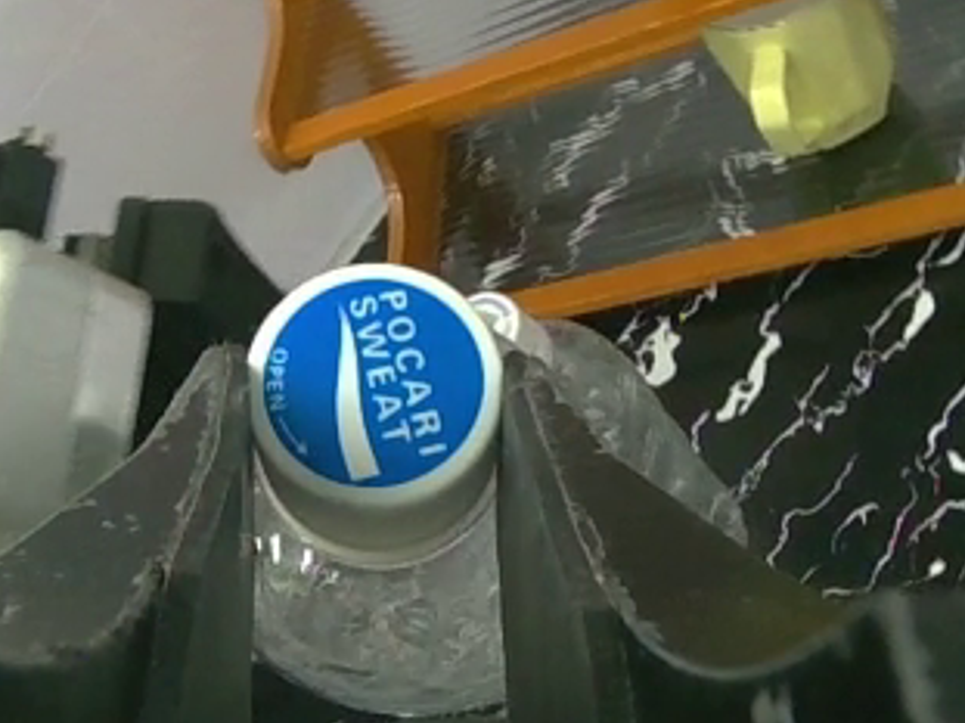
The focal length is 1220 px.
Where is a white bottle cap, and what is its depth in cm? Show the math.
Location: (370, 361)
Edges: (375, 265), (375, 563)
Span in the image = 563 - 265 = 298 px
Actual span ≈ 3.2 cm
Depth = focal length * actual span / span in the image = 1220 * 3.2 / 298 = 13.1 cm
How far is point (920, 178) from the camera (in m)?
0.605
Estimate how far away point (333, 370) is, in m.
0.130
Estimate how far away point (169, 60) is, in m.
0.743
